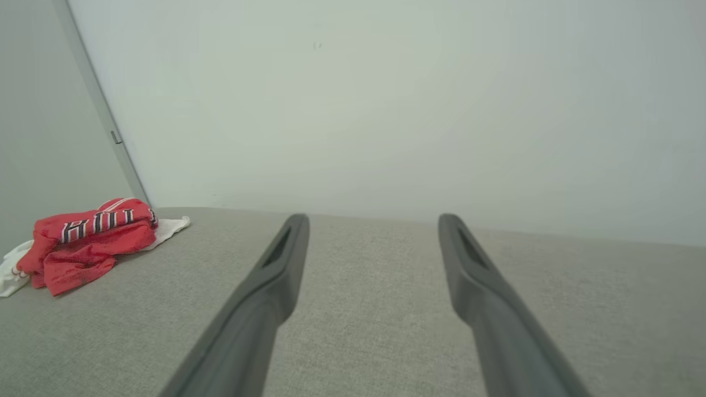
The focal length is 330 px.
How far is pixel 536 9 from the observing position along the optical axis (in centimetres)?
45.0

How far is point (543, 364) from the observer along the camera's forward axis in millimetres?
58

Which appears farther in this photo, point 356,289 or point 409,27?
point 409,27

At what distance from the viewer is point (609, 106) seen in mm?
457

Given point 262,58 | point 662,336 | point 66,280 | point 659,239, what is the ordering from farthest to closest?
1. point 262,58
2. point 659,239
3. point 66,280
4. point 662,336

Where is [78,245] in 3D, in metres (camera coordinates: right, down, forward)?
(-0.351, 0.060, 0.424)

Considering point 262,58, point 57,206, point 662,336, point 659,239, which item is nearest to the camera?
point 662,336

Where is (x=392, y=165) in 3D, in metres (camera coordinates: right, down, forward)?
(0.076, -0.064, 0.632)

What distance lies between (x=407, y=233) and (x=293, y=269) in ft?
1.155

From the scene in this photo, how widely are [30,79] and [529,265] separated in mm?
1047

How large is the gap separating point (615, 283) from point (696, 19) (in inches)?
15.08

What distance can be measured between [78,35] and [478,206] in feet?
3.413

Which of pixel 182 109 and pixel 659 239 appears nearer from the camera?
pixel 659 239

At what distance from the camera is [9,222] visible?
697mm

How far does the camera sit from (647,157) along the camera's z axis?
460mm

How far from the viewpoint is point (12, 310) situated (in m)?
0.373

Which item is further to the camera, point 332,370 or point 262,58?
point 262,58

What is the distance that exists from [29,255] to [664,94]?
2.820 ft

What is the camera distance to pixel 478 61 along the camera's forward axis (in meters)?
0.505

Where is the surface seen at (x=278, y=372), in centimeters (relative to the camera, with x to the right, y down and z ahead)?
(-5.6, 13.1, 24.4)

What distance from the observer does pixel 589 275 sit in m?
0.303

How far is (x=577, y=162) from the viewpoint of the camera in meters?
0.502

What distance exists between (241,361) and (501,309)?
5.6cm
